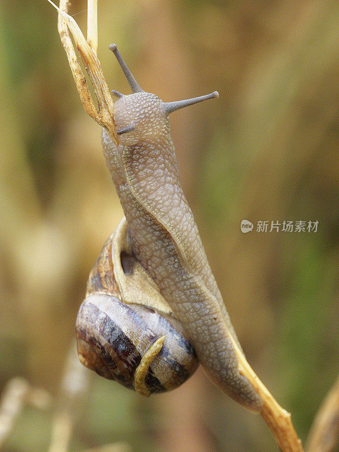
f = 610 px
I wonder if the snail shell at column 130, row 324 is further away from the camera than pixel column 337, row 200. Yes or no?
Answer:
no
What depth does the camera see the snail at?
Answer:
10.7 cm
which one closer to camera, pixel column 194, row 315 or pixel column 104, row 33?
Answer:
pixel column 194, row 315
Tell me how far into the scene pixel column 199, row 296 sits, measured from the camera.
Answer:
10.6 cm
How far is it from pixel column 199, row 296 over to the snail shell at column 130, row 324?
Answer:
1.3 cm
